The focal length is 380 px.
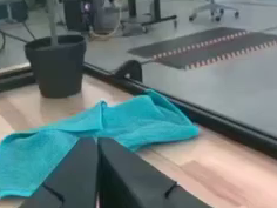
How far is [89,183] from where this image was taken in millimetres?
75

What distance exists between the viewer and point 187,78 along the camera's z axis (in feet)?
10.944

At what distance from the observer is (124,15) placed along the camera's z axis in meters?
5.265

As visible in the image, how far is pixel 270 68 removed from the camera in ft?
11.288

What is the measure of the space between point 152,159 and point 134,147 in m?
0.031

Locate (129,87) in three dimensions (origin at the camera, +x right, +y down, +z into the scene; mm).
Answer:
(-19, -30, 713)

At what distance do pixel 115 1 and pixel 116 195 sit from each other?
17.109 feet

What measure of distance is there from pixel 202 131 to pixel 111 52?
372.5cm

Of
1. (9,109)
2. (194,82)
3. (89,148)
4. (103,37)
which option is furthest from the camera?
(103,37)

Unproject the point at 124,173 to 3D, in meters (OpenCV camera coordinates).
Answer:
(-0.003, 0.015, 0.082)

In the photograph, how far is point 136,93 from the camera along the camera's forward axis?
694 mm

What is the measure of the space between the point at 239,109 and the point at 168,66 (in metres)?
1.097

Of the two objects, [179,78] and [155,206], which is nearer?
[155,206]

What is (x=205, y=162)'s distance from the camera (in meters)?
0.478

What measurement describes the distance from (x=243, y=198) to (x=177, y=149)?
115 mm

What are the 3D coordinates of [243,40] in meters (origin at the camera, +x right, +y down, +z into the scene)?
(1.071, -0.672, 4.281)

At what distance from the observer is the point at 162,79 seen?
332.9cm

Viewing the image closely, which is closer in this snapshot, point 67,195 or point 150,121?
point 67,195

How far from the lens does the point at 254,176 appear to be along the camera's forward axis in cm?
45.1

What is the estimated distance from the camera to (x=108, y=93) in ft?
2.352

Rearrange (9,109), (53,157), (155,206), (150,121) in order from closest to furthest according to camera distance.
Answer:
(155,206) → (53,157) → (150,121) → (9,109)

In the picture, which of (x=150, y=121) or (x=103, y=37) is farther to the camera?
(x=103, y=37)
